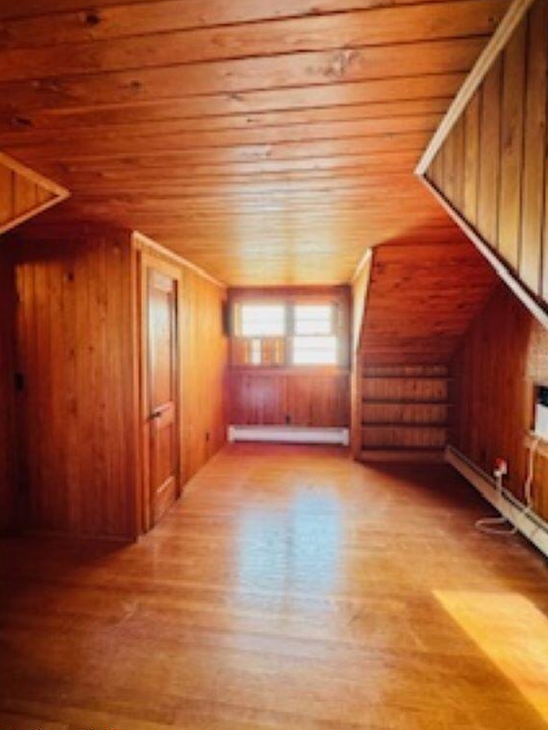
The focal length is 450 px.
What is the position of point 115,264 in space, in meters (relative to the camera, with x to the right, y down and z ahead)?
(-1.07, -0.67, 2.96)

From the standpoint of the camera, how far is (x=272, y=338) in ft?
19.9

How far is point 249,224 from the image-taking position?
110 inches

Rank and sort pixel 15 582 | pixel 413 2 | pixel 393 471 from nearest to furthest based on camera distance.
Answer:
pixel 413 2 < pixel 15 582 < pixel 393 471

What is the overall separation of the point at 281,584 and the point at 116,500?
130 cm

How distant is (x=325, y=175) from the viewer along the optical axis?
1.98 meters

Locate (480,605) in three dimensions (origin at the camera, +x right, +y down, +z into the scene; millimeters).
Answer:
(1069, 1247, 2353)

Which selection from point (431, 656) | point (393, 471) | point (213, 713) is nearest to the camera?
point (213, 713)

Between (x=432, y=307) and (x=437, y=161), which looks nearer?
(x=437, y=161)

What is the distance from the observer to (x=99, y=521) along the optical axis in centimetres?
309

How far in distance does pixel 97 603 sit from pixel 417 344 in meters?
3.78

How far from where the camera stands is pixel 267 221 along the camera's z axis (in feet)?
8.92

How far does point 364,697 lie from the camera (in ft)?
5.67

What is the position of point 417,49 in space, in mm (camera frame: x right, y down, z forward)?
(369, -814, 1161)

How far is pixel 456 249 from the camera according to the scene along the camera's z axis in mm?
3354

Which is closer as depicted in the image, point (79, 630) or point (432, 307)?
point (79, 630)

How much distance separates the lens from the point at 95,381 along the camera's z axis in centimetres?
304

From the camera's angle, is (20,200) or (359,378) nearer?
(20,200)

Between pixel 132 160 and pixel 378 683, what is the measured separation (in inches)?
92.3

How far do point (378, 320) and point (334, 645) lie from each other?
10.0 ft

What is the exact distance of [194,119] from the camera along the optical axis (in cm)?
149

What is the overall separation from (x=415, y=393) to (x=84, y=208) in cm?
400

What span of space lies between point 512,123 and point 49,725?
2437 millimetres
